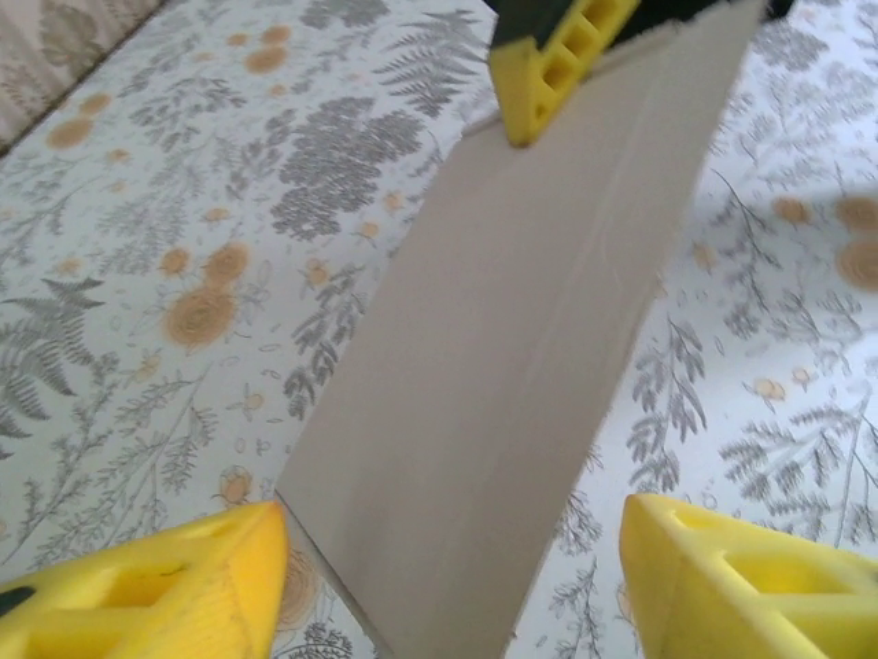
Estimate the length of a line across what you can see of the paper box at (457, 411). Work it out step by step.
Real size ≈ 19.8 cm
Endpoints: (367, 623), (608, 57)
Size in pixels = sqrt((608 - 367)^2 + (623 - 57)^2) = 615 px
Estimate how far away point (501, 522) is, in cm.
12.3
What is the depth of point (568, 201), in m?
0.166
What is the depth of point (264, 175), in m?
0.402
